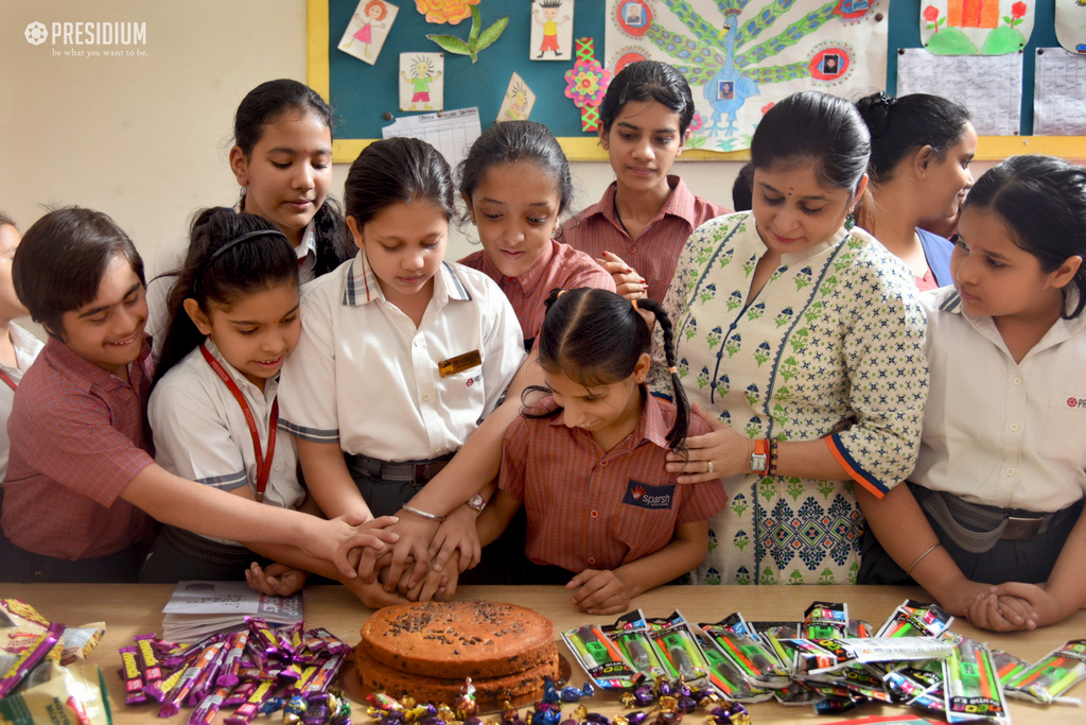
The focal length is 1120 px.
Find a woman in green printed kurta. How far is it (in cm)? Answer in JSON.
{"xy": [799, 357], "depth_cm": 158.1}
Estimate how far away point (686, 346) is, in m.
1.674
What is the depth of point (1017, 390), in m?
1.583
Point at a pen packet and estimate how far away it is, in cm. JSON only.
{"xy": [747, 652], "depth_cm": 142.1}
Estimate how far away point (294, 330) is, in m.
1.631
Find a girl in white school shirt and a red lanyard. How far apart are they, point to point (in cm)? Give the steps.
Girl in white school shirt: at (395, 347), depth ≈ 166.8 cm
Red lanyard: at (252, 424), depth ≈ 165.3 cm
Gap across the image ≈ 23.6 cm
Depth gap = 166.8 − 165.3 = 1.5 cm
Total distance = √(gap across the image² + depth gap²) = √(23.6² + 1.5²) = 23.6 cm
